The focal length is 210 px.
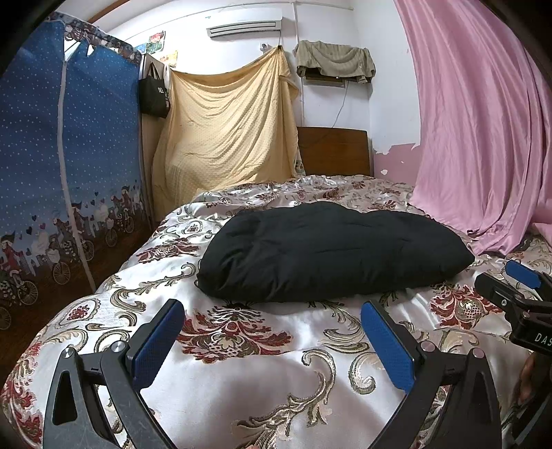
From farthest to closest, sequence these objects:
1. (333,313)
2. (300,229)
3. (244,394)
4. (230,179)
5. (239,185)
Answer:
1. (230,179)
2. (239,185)
3. (300,229)
4. (333,313)
5. (244,394)

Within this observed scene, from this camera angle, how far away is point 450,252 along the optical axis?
29.9 cm

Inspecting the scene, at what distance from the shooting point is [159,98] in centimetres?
113.0

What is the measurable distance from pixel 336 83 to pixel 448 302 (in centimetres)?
222.1

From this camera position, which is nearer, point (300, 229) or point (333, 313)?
point (333, 313)

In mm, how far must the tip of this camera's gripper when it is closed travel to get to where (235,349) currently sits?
125

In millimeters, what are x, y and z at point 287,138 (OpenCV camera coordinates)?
(135, -923, 1761)

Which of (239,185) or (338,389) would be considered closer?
(338,389)

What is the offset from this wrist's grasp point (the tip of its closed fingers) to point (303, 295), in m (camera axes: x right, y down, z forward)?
(0.045, 0.045, 0.170)

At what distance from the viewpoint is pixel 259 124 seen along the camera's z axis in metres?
1.517

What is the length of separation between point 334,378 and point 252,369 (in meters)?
0.064

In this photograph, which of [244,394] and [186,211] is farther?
[186,211]

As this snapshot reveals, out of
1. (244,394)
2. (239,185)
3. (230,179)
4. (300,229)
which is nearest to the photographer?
(244,394)

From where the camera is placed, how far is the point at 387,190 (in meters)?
1.123

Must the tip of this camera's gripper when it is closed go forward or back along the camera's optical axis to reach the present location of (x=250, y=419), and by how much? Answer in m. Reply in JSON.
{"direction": "back", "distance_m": 0.030}

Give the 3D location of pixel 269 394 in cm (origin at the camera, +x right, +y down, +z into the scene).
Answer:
(-0.2, 10.5, 11.7)

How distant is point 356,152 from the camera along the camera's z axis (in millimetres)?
1845

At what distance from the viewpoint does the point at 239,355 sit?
20.4 centimetres

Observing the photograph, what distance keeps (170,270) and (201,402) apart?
27.8 cm

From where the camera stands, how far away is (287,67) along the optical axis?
1.539 meters

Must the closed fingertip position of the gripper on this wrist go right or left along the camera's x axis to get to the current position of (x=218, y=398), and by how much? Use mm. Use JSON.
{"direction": "left", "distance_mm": 36}

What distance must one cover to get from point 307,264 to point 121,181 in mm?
1123

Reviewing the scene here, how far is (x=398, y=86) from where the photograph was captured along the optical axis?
113.3 centimetres

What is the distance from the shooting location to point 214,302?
0.310 m

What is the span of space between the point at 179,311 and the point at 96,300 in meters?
0.224

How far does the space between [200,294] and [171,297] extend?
0.049 m

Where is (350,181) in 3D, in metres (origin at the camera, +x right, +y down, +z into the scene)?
(0.632, -0.486, 1.610)
